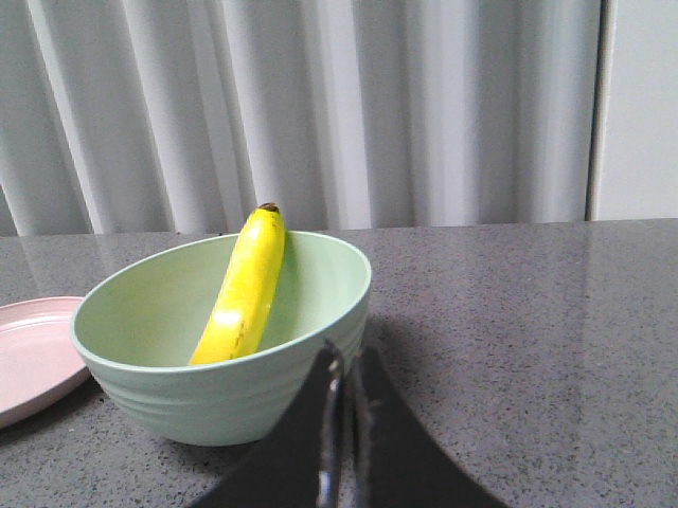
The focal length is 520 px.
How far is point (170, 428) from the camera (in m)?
0.295
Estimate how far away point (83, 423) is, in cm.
38.3
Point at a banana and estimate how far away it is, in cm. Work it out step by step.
Location: (245, 291)
Edges: (224, 280), (273, 300)
Span in pixels = √((273 - 224)² + (300 - 280)²) = 53 px
Physical span ≈ 4.1 cm
Distance from the camera = focal length × physical span / span in pixels = 520 × 4.1 / 53 = 40.2 cm
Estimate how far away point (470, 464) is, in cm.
31.3
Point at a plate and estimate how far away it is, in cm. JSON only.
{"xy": [27, 356], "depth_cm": 47.3}
